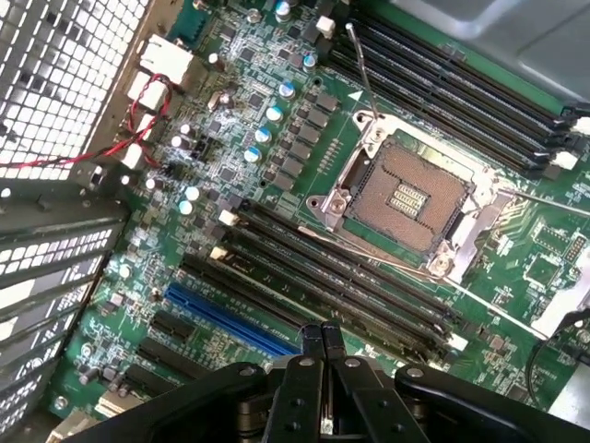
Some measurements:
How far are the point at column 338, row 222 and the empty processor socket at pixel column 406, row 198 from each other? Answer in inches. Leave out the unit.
1.6
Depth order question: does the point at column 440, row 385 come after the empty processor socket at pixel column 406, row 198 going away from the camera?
no
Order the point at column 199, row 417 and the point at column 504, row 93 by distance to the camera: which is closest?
point at column 199, row 417
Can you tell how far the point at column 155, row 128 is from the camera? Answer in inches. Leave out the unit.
8.1
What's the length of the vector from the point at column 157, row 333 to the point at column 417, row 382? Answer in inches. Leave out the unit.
7.1
